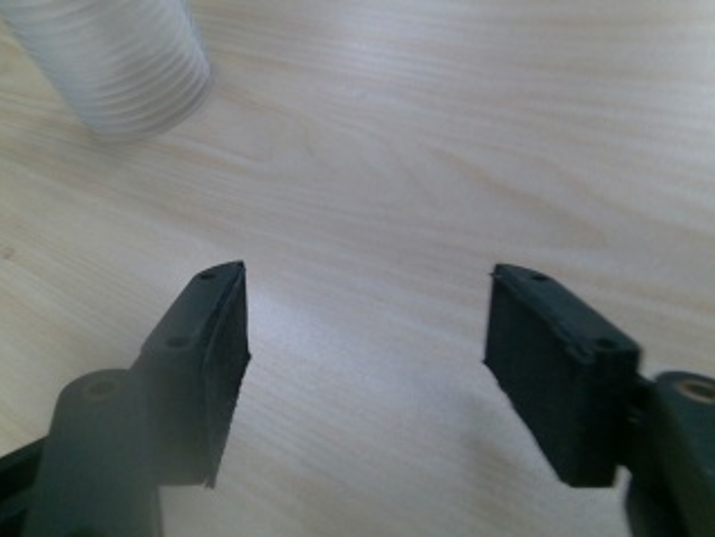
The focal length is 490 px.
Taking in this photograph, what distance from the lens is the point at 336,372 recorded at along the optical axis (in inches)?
5.69

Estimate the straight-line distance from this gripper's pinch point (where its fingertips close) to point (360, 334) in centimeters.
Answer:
4.0

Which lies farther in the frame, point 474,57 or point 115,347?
point 474,57

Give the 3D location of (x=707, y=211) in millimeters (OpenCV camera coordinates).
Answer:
(108, -18, 157)

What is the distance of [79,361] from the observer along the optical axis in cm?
15.8

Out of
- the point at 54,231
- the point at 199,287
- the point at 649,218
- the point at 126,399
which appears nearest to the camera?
the point at 126,399

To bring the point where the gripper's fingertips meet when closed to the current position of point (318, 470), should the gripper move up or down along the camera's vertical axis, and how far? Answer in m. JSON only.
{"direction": "down", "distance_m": 0.048}

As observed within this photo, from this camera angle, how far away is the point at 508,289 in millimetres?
92

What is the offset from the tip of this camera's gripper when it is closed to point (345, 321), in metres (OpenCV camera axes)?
(-0.005, 0.010, 0.040)

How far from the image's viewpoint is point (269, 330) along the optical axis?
155 millimetres

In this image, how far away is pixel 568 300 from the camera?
0.085m

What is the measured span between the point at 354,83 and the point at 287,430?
150 millimetres

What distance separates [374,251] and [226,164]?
78mm

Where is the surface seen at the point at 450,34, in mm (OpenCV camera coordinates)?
(42, -106, 223)

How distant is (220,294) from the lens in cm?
8.5

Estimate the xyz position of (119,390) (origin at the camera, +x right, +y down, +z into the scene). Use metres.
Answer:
(-0.031, 0.016, 0.062)

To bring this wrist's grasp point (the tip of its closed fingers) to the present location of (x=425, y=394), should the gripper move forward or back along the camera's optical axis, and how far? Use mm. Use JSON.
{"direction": "forward", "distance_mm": 25}

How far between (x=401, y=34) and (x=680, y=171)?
0.430 feet

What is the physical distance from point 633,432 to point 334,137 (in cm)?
15.5

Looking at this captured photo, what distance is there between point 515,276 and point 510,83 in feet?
0.439

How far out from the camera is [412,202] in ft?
0.573

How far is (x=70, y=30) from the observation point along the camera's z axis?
6.77 inches

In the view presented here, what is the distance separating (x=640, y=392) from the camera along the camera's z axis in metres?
0.073

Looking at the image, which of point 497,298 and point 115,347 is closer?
point 497,298

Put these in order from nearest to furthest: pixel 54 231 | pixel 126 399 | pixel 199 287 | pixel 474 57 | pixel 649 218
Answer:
pixel 126 399, pixel 199 287, pixel 649 218, pixel 54 231, pixel 474 57

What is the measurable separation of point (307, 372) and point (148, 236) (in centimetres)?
8.8

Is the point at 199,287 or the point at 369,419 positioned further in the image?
the point at 369,419
